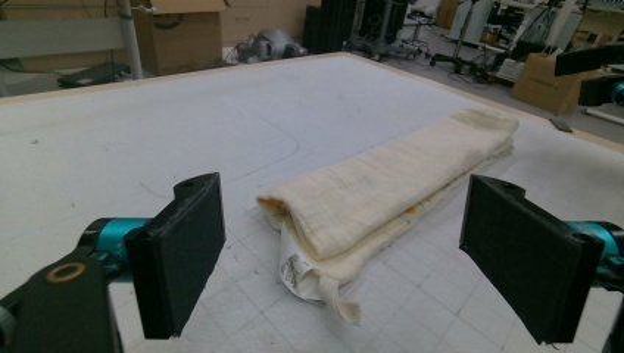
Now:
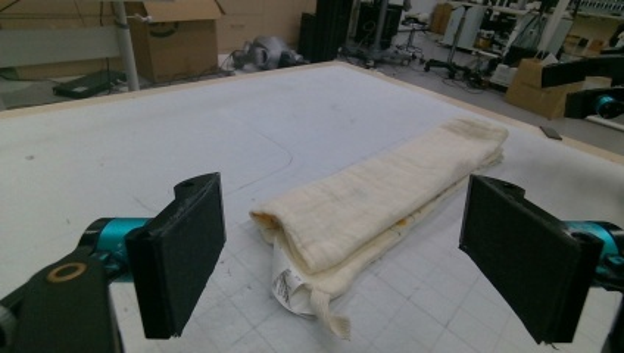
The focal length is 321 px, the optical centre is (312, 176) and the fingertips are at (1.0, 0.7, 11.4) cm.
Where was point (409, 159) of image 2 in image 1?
[419, 148]
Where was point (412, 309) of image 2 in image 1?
[423, 297]
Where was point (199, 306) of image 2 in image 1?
[205, 291]
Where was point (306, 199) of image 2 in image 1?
[314, 185]
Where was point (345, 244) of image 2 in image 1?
[353, 231]
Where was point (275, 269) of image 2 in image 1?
[283, 255]
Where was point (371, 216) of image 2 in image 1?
[380, 204]
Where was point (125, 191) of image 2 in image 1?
[131, 176]
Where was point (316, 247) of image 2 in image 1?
[324, 233]
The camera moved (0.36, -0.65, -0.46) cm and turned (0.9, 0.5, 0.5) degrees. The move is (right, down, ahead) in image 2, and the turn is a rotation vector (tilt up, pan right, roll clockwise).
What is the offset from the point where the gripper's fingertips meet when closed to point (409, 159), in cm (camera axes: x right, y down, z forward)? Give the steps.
Same point in image 1: (419, 148)
Lens distortion: small
Without the rotation = (419, 148) rotated by (-0.9, -0.5, -0.5) degrees = (416, 152)
Parallax in x = 416 - 409 = 7 px, too small to triangulate
Depth by eye ≈ 29.9 cm
Right of the camera = (x - centre x) × depth / focal length = (409 - 312) × 29.9 / 321 = 9.0 cm
Down from the camera = (y - centre y) × depth / focal length = (159 - 176) × 29.9 / 321 = -1.6 cm
From the fingertips = (right, down, depth) - fingertips = (9.0, -1.6, 29.9) - (1.0, 0.7, 11.4) = (8.0, -2.3, 18.5) cm
Between the fingers? no
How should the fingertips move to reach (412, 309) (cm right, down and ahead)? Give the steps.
Same point in image 1: (423, 297)
Lens distortion: small, but the point shifts too little to triangulate reliably
Depth by eye ≈ 18.7 cm
Right of the camera = (x - centre x) × depth / focal length = (412 - 312) × 18.7 / 321 = 5.8 cm
Down from the camera = (y - centre y) × depth / focal length = (309 - 176) × 18.7 / 321 = 7.7 cm
From the fingertips = (right, down, depth) - fingertips = (5.8, 7.7, 18.7) - (1.0, 0.7, 11.4) = (4.8, 7.0, 7.3) cm
Between the fingers? no
